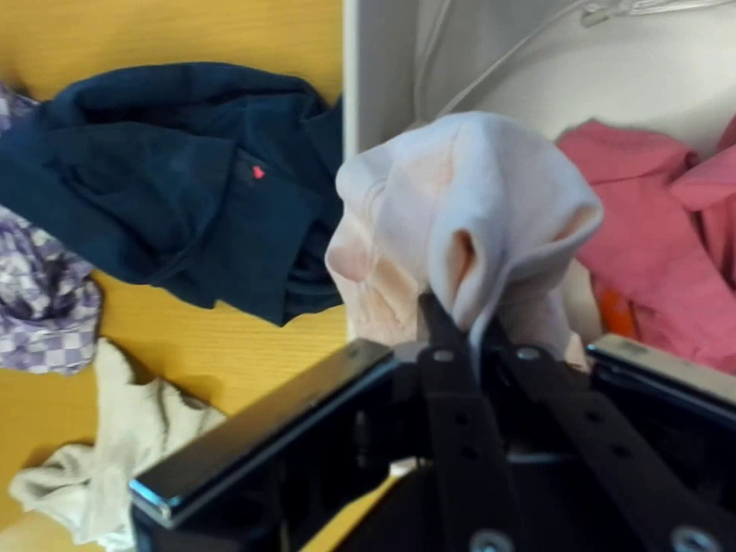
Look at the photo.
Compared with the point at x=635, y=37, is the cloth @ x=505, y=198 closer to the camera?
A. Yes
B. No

A

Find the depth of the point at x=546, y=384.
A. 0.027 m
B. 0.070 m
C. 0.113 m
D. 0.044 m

C

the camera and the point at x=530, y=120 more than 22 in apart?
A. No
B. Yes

A

